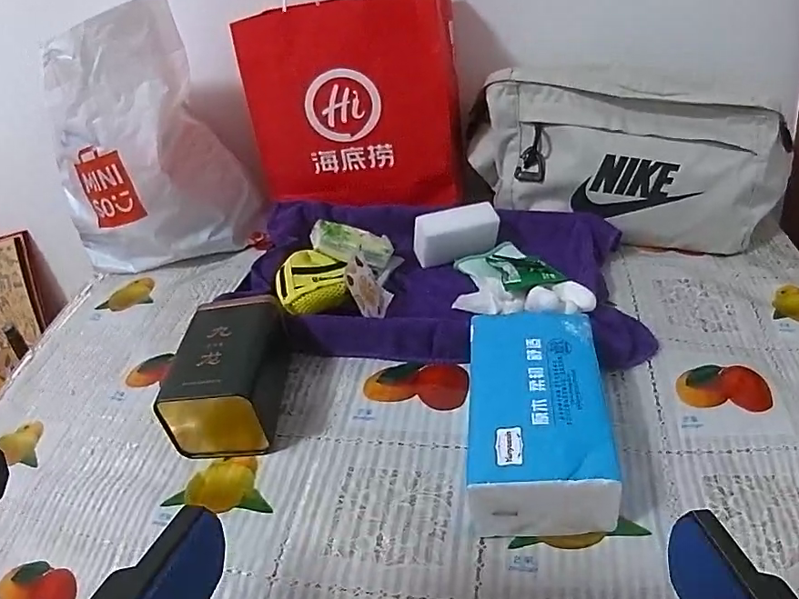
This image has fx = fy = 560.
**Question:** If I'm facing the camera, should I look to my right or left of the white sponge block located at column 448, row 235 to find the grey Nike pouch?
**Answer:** Left.

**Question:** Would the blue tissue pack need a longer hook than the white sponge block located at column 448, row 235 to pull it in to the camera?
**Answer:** No.

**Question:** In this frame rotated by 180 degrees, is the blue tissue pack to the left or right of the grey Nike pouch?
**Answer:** Right.

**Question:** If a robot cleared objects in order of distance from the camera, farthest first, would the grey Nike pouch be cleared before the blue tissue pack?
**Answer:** Yes.

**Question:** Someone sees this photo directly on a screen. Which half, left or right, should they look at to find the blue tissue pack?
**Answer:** Right.

